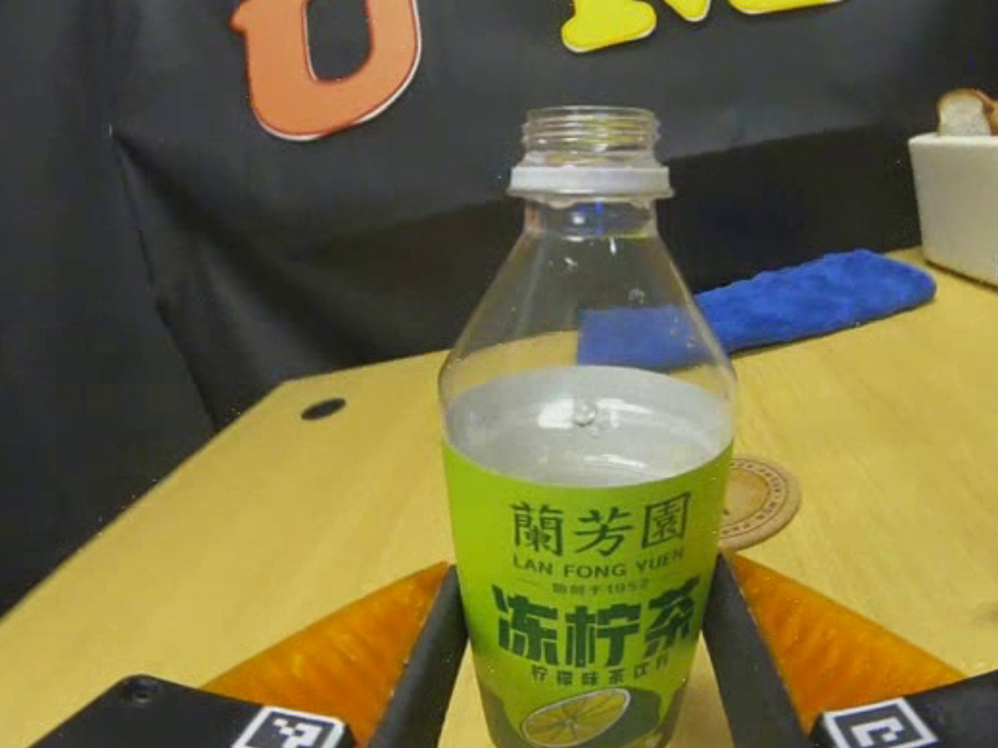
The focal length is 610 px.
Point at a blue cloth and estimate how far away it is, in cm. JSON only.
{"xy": [795, 303], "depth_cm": 51.4}
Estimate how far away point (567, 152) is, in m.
0.109
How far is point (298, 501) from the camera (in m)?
0.397
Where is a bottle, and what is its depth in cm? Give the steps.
Location: (590, 386)
Endpoints: (444, 448), (730, 448)
Size in pixels = 730 - 444 = 286 px
True size ≈ 5.3 cm
Distance from the camera = focal length · true size / size in pixels = 610 · 5.3 / 286 = 11.3 cm
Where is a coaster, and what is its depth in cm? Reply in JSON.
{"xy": [760, 495], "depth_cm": 29.1}
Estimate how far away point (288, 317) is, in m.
0.752
